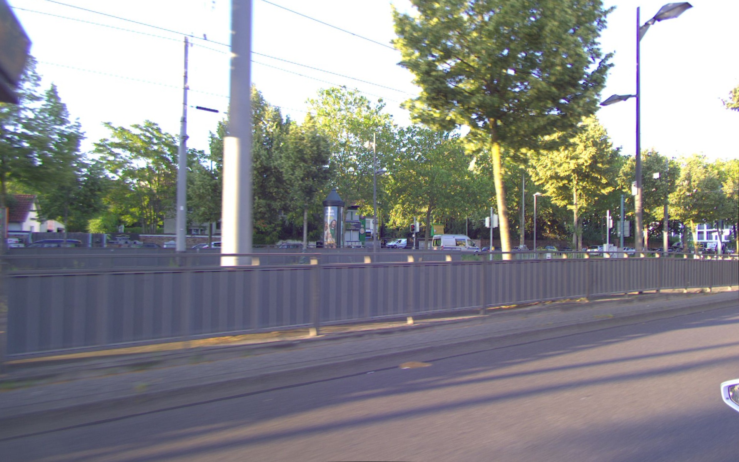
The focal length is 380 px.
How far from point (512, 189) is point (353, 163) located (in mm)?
26775

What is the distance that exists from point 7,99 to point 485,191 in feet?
119

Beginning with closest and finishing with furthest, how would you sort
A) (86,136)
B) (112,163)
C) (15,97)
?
(15,97), (86,136), (112,163)

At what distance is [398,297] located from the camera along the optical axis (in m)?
5.27

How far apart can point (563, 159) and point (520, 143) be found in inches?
818

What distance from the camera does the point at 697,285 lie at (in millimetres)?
9954

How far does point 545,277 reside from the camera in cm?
688

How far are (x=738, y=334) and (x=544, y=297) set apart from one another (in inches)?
114

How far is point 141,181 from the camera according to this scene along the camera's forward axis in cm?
3657

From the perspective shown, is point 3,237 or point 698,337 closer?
point 698,337

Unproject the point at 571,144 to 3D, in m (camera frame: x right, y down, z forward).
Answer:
(3.84, -1.65, 7.31)

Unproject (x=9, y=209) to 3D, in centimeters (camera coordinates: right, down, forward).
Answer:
(-3521, -224, 3677)

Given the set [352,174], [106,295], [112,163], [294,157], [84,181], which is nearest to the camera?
[106,295]

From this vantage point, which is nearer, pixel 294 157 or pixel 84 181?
pixel 294 157

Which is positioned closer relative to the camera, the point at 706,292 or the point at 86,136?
the point at 706,292

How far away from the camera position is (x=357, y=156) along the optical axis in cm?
3305

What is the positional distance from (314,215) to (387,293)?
4165 centimetres

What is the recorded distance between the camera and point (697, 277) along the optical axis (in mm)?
10227

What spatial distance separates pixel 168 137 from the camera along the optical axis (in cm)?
4150

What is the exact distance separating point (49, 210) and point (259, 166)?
12.5m

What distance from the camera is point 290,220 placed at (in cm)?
4755

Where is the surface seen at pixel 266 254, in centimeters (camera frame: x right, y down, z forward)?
(-121, 23, 432)

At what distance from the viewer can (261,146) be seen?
25.8 meters
